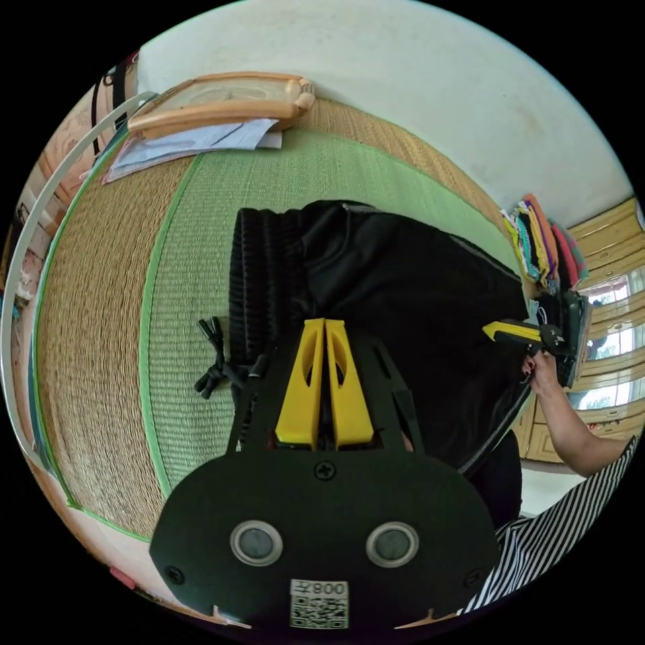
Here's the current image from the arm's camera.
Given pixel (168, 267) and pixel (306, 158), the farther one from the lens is pixel (306, 158).
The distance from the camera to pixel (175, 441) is 11 cm.
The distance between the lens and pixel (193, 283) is 14 cm.
